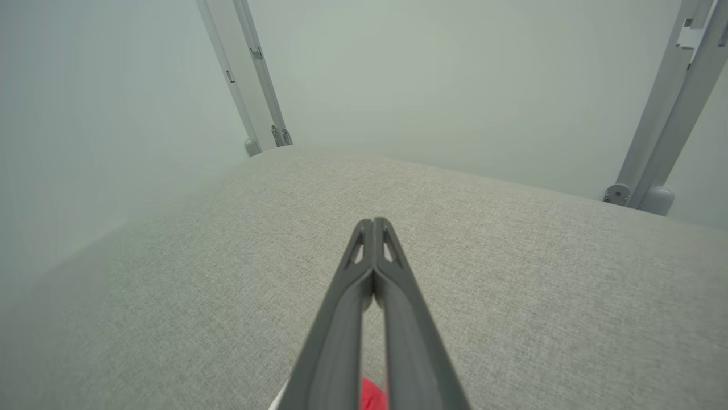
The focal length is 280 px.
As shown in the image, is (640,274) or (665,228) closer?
(640,274)

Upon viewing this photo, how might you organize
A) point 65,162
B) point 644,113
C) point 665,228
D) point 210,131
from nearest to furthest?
1. point 665,228
2. point 644,113
3. point 65,162
4. point 210,131

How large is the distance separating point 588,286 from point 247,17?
3.418ft

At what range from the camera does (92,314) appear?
0.265 metres

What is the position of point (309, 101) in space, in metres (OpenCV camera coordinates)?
(-0.167, -0.324, 0.882)

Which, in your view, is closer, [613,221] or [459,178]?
[613,221]

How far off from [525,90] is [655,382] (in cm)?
50.8

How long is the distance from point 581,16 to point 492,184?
335 millimetres

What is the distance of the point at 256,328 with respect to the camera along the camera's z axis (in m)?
0.214

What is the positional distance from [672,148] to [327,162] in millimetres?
566

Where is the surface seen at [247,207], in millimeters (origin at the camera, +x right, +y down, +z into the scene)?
(-148, 4, 363)

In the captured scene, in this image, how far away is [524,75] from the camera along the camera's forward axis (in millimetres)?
506

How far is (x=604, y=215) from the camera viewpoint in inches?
10.22

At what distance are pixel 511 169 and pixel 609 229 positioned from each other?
1.299ft

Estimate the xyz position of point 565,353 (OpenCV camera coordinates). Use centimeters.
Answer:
(12.2, 8.9, 16.3)

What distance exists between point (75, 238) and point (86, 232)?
26 millimetres

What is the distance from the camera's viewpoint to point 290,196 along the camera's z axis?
36.5 centimetres

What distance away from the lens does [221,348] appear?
20.6 cm

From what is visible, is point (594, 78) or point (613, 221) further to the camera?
point (594, 78)

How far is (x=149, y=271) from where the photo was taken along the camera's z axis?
29.5cm

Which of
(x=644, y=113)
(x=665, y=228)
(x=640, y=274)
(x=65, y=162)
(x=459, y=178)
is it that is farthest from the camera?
(x=65, y=162)

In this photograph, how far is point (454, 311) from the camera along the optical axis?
19.6 cm

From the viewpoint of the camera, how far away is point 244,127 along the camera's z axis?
37.62 inches
